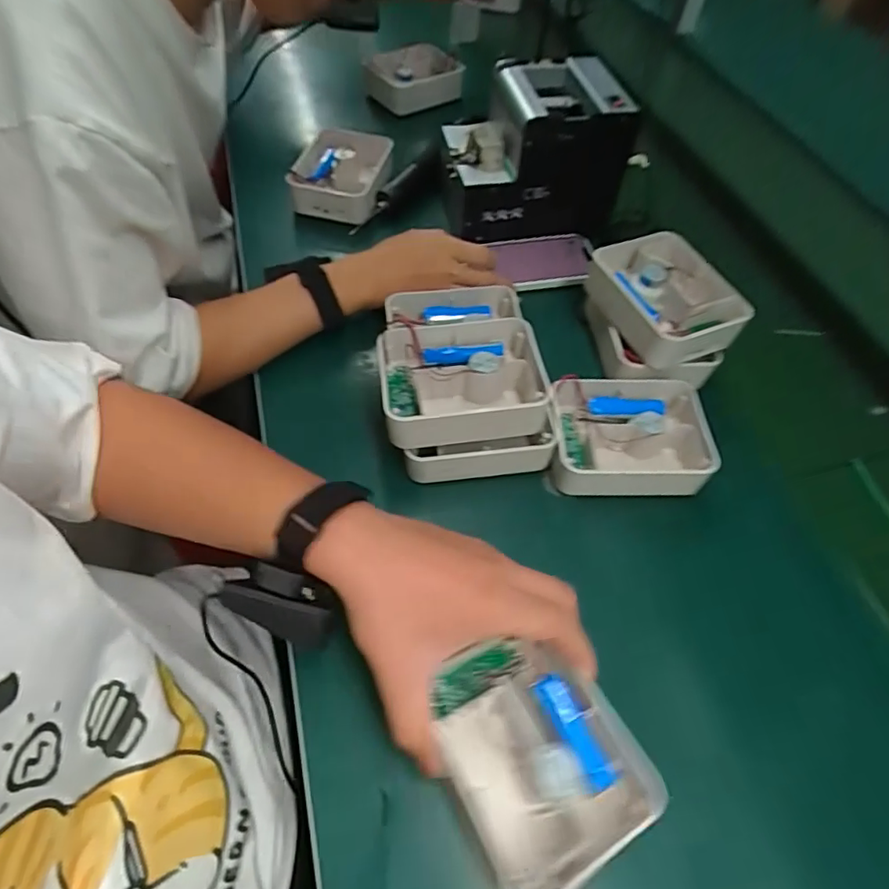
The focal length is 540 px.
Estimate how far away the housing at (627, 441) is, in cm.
47.4
